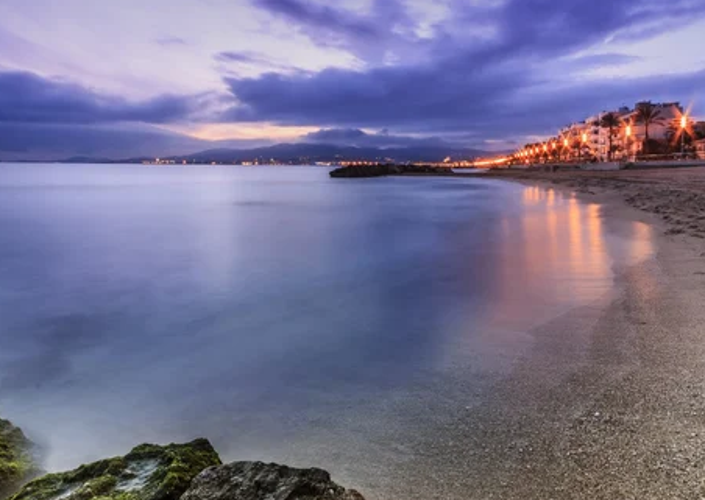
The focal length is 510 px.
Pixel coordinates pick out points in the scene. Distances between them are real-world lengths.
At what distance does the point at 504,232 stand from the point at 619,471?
643 inches

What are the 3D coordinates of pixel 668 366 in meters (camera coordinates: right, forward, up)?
(3.25, 5.13, -1.20)

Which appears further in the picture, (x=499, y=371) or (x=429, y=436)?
(x=499, y=371)

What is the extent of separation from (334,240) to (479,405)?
14873mm

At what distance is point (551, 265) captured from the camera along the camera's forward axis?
11.9 m

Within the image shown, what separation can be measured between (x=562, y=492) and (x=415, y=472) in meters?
1.06

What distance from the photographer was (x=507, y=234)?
61.3ft

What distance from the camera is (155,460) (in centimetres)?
375

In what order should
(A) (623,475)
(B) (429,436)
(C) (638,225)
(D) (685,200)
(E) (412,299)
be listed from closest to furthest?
(A) (623,475), (B) (429,436), (E) (412,299), (C) (638,225), (D) (685,200)

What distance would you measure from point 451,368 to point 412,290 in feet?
15.2

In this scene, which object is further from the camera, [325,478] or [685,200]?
[685,200]

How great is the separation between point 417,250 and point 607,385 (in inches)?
453

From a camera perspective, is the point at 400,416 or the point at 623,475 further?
the point at 400,416

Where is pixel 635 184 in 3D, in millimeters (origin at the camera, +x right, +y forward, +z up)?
(19096, 33745, 4397)

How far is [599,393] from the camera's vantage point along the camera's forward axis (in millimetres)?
4799

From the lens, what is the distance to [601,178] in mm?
46303

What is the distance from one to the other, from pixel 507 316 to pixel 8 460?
6.46 meters

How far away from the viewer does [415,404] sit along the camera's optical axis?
5.17m

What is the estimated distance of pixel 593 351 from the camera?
5.96m

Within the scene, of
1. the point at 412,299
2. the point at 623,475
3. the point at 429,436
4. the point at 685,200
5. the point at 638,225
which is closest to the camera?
the point at 623,475

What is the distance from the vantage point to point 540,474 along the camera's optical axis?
3.65 m

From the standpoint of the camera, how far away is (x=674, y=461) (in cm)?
349

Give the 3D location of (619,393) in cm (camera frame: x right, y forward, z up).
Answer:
(253, 473, -135)
